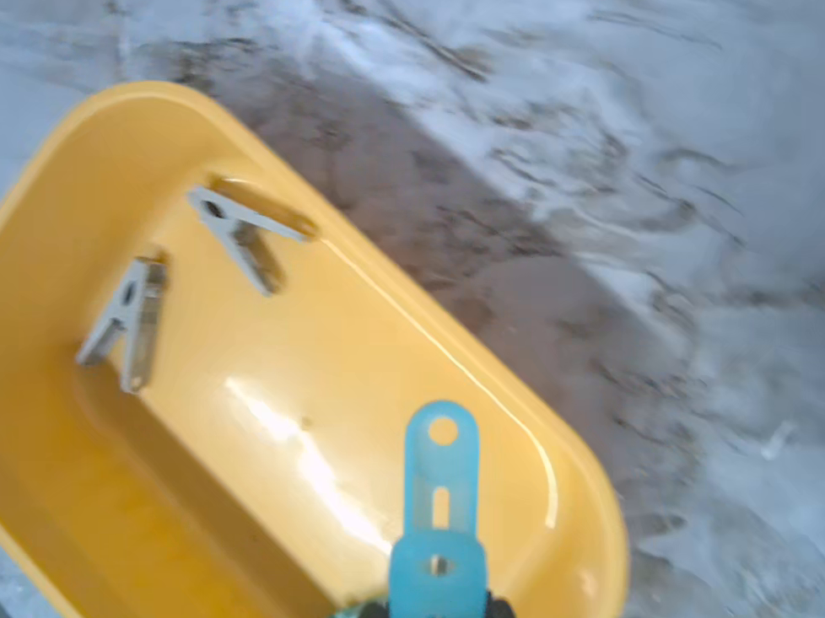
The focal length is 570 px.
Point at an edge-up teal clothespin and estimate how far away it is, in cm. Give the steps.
Pixel: (436, 561)
Endpoints: (389, 574), (487, 574)
Apparent span = 487 − 389 = 98 px
Real span ≈ 1.4 cm
Depth = focal length × real span ÷ apparent span = 570 × 1.4 ÷ 98 = 8.1 cm
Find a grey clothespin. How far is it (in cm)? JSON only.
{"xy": [228, 217], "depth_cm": 25.3}
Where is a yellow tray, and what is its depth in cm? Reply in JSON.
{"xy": [194, 509], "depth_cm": 26.2}
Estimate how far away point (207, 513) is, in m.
0.261
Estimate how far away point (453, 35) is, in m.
0.243
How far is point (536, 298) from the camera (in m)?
0.238
